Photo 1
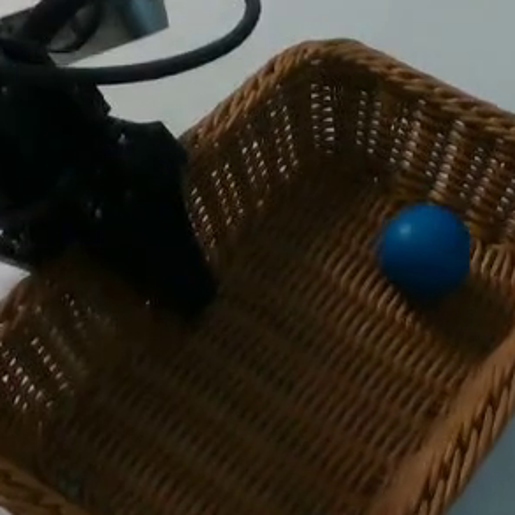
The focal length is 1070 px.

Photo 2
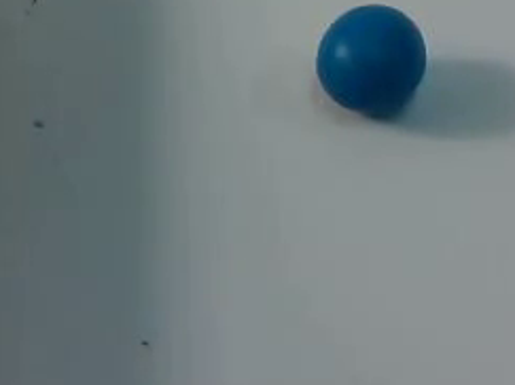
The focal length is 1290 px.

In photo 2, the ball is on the right.
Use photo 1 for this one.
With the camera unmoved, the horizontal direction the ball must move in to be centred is left.
